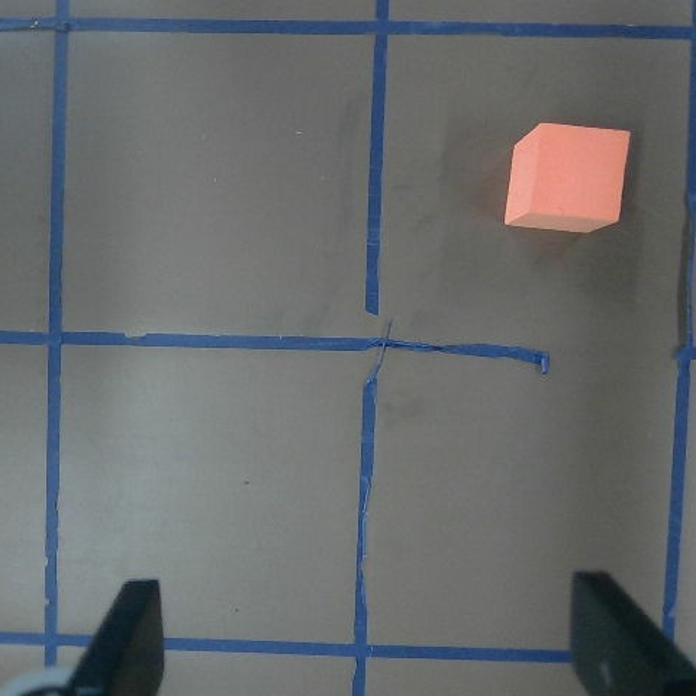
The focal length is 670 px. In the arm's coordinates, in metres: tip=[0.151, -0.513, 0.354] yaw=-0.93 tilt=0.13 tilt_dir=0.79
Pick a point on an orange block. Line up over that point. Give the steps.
Orange block: at (569, 176)
Spot straight below the gripper: (341, 435)
Gap right in the image ~ 0.152 m
Gap up in the image ~ 0.176 m
Image right, in the arm's axes = (cos(yaw), sin(yaw)) = (cos(-0.93), sin(-0.93)) = (0.598, -0.802)
Image up, in the arm's axes = (-sin(yaw), cos(yaw)) = (0.802, 0.598)
Move = gap right * image right + gap up * image up = 0.152 * (0.598, -0.802) + 0.176 * (0.802, 0.598) = (0.232, -0.017) m
New position = tip + move = (0.151, -0.513) + (0.232, -0.017) = (0.383, -0.530) m
Distance to move = sqrt(0.232**2 + (-0.017)**2) = 0.233 m
Lined up to begin with (within 0.02 m)? 0.233 >= 0.02, so no
